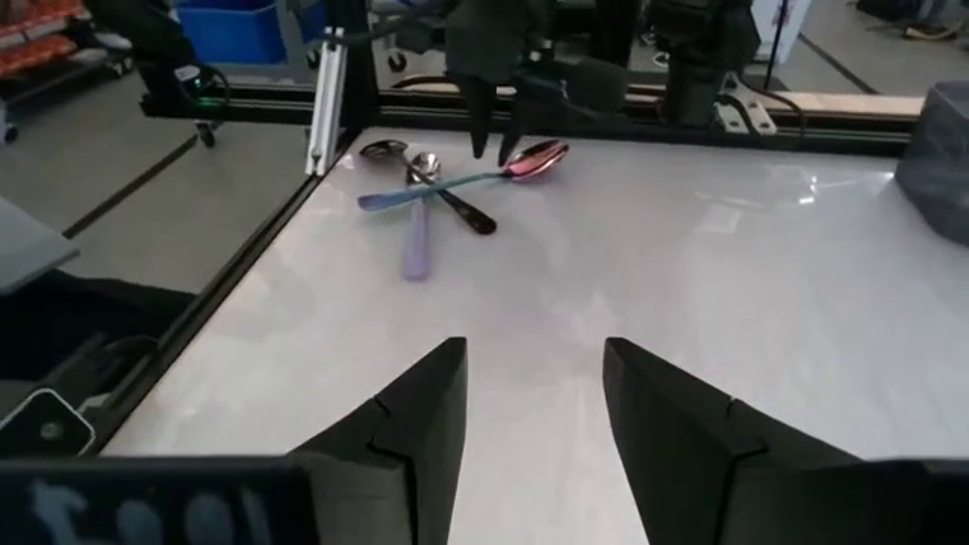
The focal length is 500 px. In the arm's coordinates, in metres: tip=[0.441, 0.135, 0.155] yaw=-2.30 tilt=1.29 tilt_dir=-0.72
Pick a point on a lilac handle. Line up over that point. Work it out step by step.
Lilac handle: at (415, 242)
Where the gripper would land: below the picture
Offset right in the picture: about -0.078 m
Offset up in the picture: about 0.259 m
Picture right, in the arm's axes = (cos(yaw), sin(yaw)) = (cos(-2.30), sin(-2.30)) = (-0.666, -0.746)
Picture up, in the arm's axes = (-sin(yaw), cos(yaw)) = (0.746, -0.666)
Move = offset right * picture right + offset up * picture up = -0.078 * (-0.666, -0.746) + 0.259 * (0.746, -0.666) = (0.245, -0.114) m
New position = tip + move = (0.441, 0.135) + (0.245, -0.114) = (0.686, 0.021) m
Distance to move = sqrt(0.245^2 + (-0.114)^2) = 0.270 m
Lined up to begin with (within 0.02 m)? 0.270 >= 0.02, so no
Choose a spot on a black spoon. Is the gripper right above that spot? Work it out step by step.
Black spoon: at (385, 149)
Where the gripper would land: below the picture
Offset right in the picture: about -0.125 m
Offset up in the picture: about 0.403 m
Picture right, in the arm's axes = (cos(yaw), sin(yaw)) = (cos(-2.30), sin(-2.30)) = (-0.666, -0.746)
Picture up, in the arm's axes = (-sin(yaw), cos(yaw)) = (0.746, -0.666)
Move = offset right * picture right + offset up * picture up = -0.125 * (-0.666, -0.746) + 0.403 * (0.746, -0.666) = (0.384, -0.175) m
New position = tip + move = (0.441, 0.135) + (0.384, -0.175) = (0.825, -0.040) m
Distance to move = sqrt(0.384^2 + (-0.175)^2) = 0.422 m
Lined up (within 0.02 m)? 0.422 >= 0.02, so no
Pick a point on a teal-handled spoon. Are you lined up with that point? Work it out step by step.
Teal-handled spoon: at (539, 158)
Where the gripper would land: below the picture
Offset right in the picture: about 0.029 m
Offset up in the picture: about 0.374 m
Picture right, in the arm's axes = (cos(yaw), sin(yaw)) = (cos(-2.30), sin(-2.30)) = (-0.666, -0.746)
Picture up, in the arm's axes = (-sin(yaw), cos(yaw)) = (0.746, -0.666)
Move = offset right * picture right + offset up * picture up = 0.029 * (-0.666, -0.746) + 0.374 * (0.746, -0.666) = (0.260, -0.271) m
New position = tip + move = (0.441, 0.135) + (0.260, -0.271) = (0.701, -0.136) m
Distance to move = sqrt(0.260^2 + (-0.271)^2) = 0.376 m
Lined up (within 0.02 m)? 0.376 >= 0.02, so no
